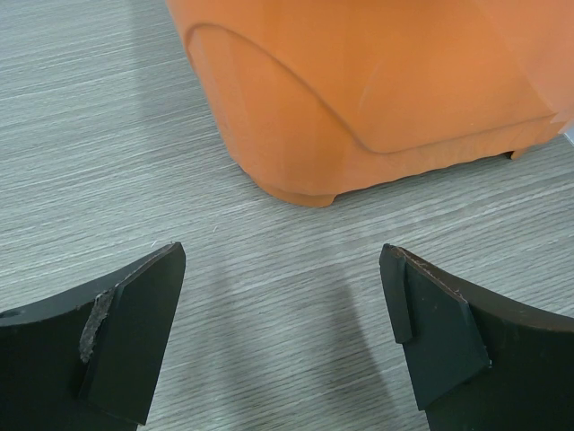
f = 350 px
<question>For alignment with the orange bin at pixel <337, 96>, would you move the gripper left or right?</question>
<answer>Right.</answer>
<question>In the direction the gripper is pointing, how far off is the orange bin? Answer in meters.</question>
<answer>0.035 m.</answer>
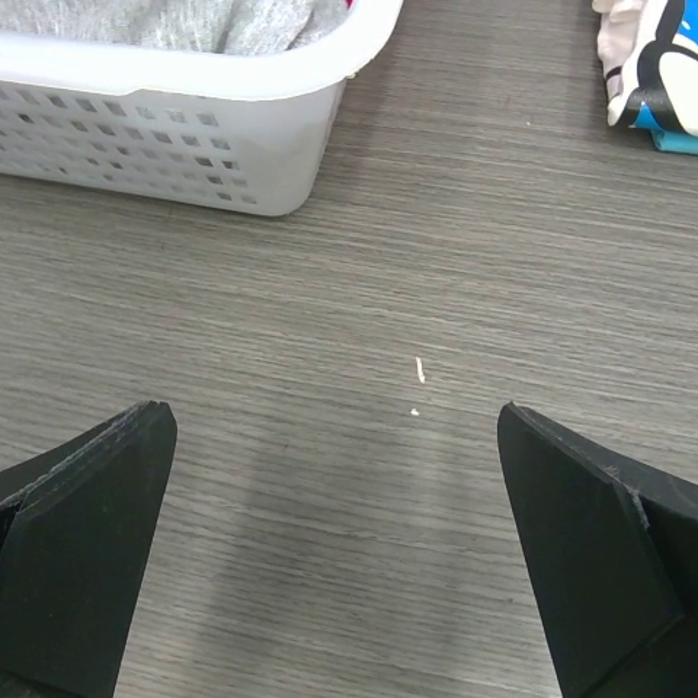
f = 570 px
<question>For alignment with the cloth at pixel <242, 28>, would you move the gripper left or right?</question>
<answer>Left.</answer>
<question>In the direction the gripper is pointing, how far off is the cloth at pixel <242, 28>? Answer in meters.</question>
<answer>0.120 m.</answer>
